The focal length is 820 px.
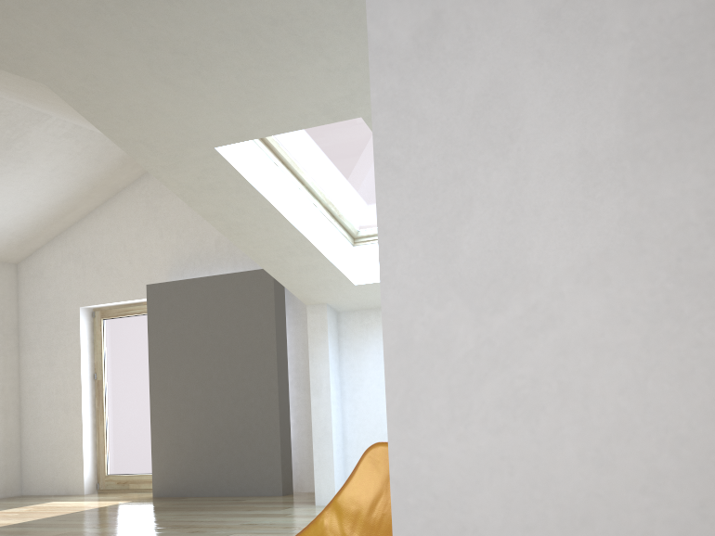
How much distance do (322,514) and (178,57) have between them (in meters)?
3.37

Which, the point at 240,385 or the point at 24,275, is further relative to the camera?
the point at 24,275

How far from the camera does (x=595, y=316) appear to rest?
0.66 m

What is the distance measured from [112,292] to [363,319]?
3.82 meters

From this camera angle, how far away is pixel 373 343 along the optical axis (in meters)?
7.06

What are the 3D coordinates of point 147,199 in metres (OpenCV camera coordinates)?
(-2.32, -0.74, 9.63)

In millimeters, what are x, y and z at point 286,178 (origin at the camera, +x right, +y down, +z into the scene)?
(-497, -632, 6076)

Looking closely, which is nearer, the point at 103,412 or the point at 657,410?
the point at 657,410

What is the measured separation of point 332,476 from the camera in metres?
6.90

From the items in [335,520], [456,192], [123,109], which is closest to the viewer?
[456,192]

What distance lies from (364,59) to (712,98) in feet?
13.0

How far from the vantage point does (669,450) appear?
61 cm

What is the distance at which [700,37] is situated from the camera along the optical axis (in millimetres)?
647

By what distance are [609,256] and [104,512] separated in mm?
7653

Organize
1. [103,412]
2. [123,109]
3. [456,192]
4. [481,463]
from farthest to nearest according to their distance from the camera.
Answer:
[103,412]
[123,109]
[456,192]
[481,463]

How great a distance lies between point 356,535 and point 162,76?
3.58 m

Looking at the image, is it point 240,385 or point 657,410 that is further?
point 240,385

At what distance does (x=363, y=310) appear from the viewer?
7.15 meters

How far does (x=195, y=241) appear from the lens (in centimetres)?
923

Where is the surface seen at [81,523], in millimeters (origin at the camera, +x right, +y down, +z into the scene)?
(-2234, 2083, 6820)

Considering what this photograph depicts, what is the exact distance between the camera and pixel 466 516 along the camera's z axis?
2.26 ft

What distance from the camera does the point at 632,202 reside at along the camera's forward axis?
0.66m

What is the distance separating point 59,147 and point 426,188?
858cm
